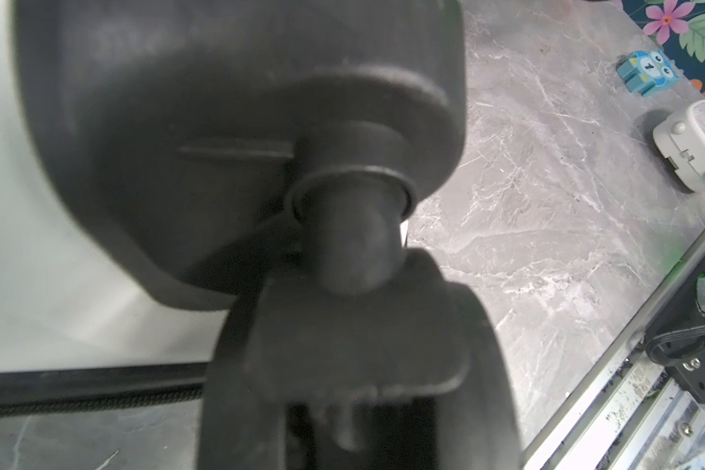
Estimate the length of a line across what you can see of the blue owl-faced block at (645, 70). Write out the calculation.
Actual size ≈ 5.6 cm
Opposite edges: (633, 52), (658, 90)
Size in the image = √((658 - 633)² + (90 - 52)²) = 45 px
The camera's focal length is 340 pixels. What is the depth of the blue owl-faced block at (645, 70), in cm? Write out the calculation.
Depth = focal length × actual size / size in the image = 340 × 5.6 / 45 = 42.3 cm
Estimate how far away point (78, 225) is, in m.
0.06
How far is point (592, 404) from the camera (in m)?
0.28
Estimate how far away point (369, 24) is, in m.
0.05
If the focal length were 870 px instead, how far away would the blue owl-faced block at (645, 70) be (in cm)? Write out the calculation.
Depth = focal length × actual size / size in the image = 870 × 5.6 / 45 = 108.3 cm
